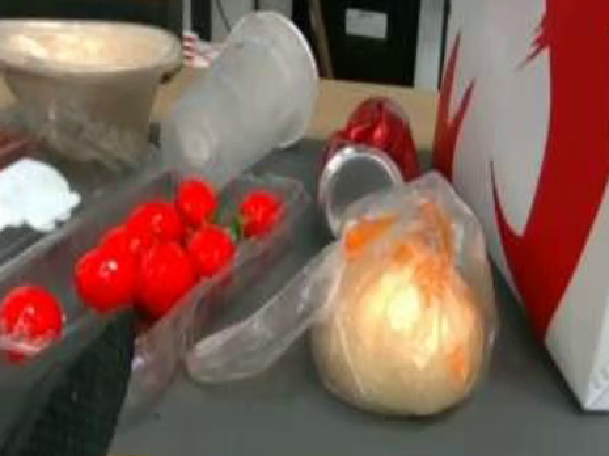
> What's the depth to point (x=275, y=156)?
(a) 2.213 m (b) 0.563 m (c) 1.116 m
b
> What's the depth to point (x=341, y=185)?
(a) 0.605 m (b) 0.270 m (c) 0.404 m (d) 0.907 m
c
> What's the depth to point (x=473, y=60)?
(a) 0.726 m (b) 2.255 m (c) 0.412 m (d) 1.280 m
c
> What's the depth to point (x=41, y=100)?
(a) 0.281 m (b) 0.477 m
b
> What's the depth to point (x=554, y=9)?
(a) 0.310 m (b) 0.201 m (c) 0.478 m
a
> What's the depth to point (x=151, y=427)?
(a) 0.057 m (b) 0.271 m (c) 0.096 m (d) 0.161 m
b
